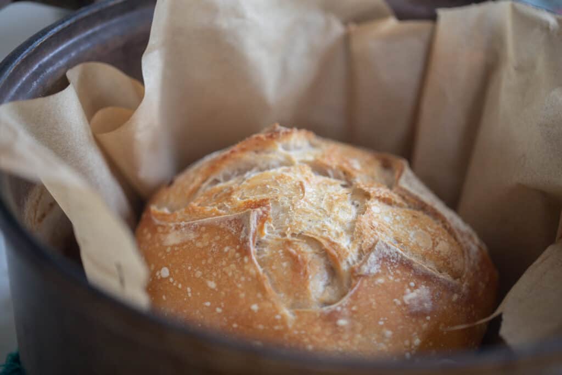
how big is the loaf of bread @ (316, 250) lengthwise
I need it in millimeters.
195 mm
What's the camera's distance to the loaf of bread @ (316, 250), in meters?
0.506 m
